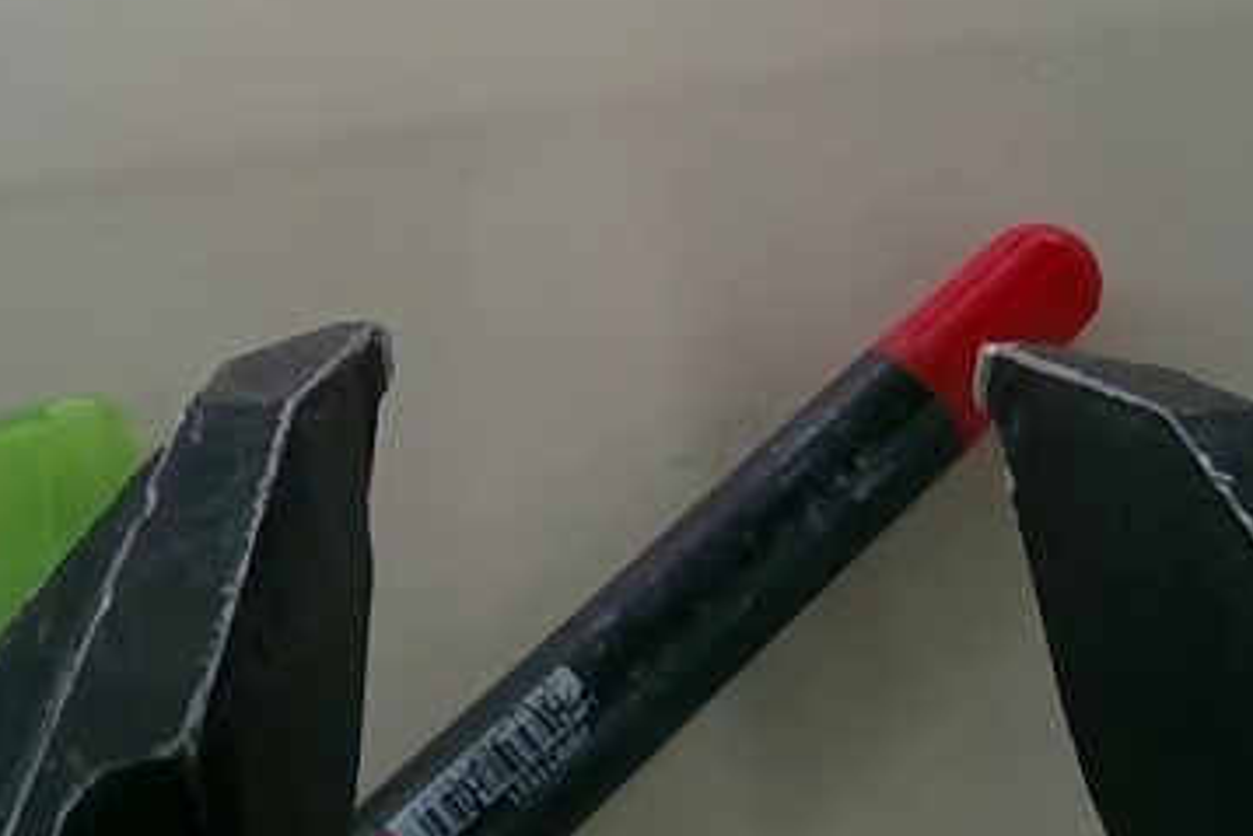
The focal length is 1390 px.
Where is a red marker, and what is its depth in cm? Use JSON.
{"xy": [705, 617], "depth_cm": 15.9}
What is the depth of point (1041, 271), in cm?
17.3
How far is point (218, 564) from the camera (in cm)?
6.6
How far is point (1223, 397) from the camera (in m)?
0.080
